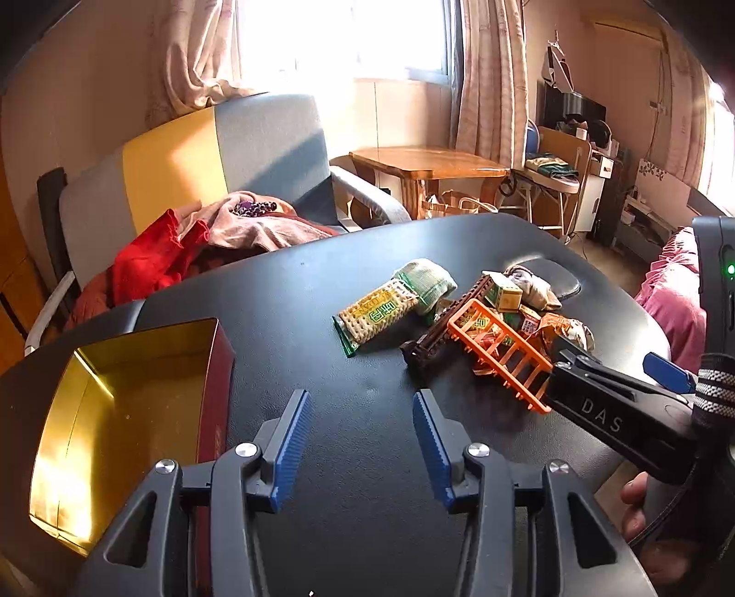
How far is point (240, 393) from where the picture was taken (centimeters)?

27.8

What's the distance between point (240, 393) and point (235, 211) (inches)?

22.4

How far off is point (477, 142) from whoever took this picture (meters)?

1.219

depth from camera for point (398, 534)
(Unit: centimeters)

17.3

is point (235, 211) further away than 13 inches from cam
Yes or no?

yes

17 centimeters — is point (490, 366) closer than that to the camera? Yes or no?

no

